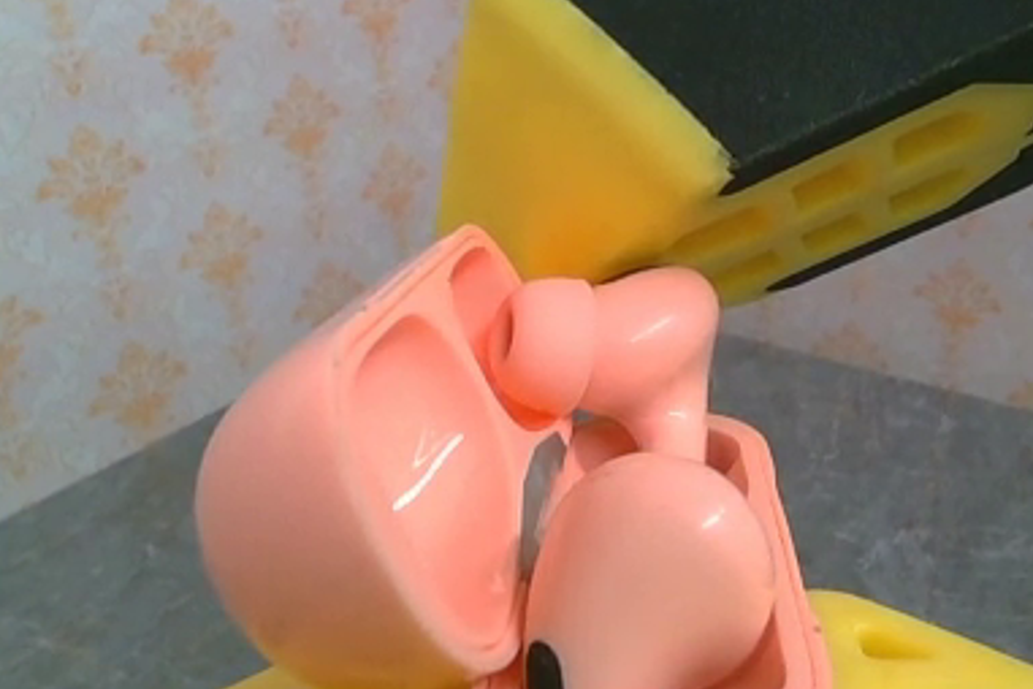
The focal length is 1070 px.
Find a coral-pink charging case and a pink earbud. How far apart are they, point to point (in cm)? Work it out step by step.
Coral-pink charging case: pixel (367, 467), depth ≈ 5.3 cm
Pink earbud: pixel (619, 348), depth ≈ 8.5 cm
Offset in the image plane ≈ 1.2 cm
Depth offset = 8.5 - 5.3 = 3.2 cm
Straight-line distance = √(offset in the image plane² + depth offset²) = √(1.2² + 3.2²) = 3.4 cm
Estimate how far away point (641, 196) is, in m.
0.098
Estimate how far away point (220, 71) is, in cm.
61.1
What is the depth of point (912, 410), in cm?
63.7
